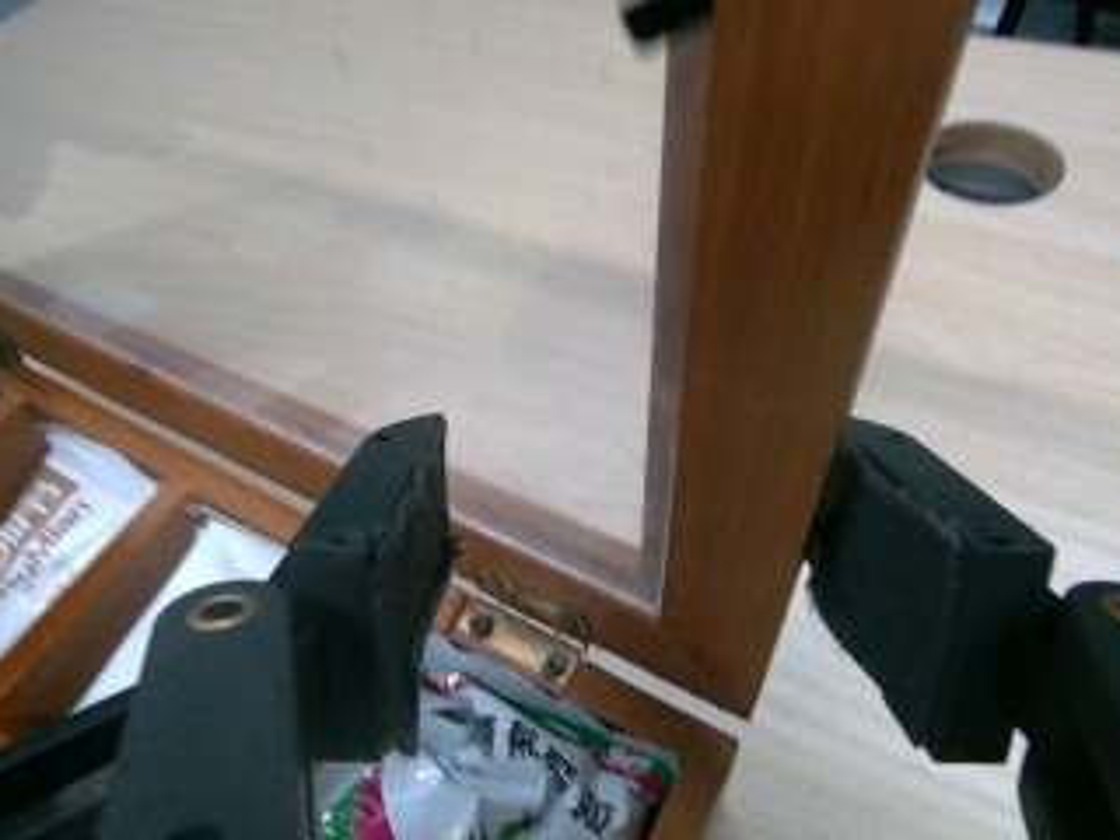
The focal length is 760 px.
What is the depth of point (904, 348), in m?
0.232
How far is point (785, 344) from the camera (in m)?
0.068
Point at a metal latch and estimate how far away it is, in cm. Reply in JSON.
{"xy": [516, 624], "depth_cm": 14.2}
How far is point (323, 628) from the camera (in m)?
0.071
